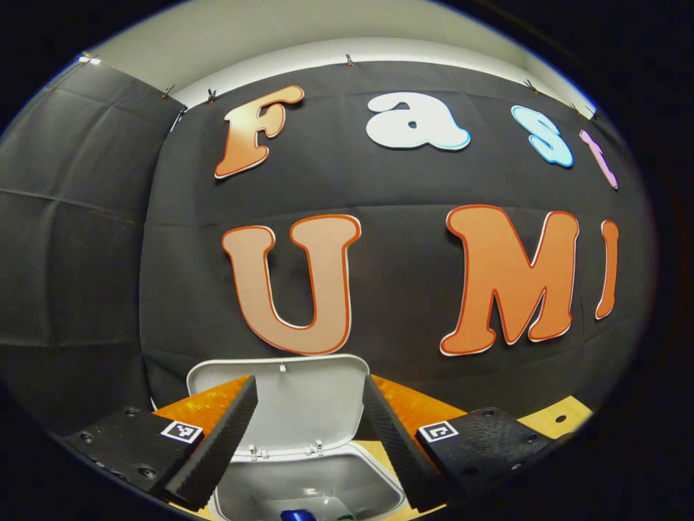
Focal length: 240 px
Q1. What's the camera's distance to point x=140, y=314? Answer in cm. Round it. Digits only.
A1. 47

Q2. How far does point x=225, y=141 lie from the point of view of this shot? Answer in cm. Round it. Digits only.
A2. 53

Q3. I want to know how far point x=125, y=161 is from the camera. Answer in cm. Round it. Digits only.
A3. 44

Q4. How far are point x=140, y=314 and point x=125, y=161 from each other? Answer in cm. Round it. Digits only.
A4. 61

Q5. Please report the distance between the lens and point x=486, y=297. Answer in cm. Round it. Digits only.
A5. 37

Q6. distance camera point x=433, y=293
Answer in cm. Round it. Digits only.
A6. 40

